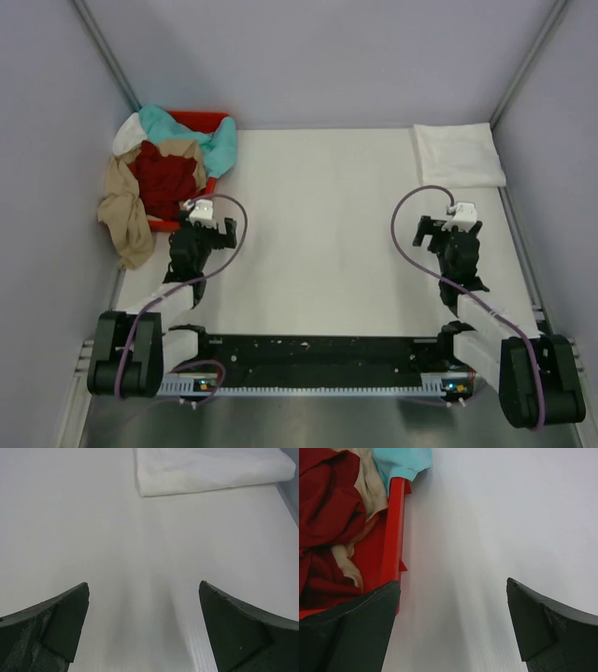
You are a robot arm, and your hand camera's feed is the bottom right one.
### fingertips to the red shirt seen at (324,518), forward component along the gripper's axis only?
9.2 cm

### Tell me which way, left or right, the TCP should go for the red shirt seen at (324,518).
left

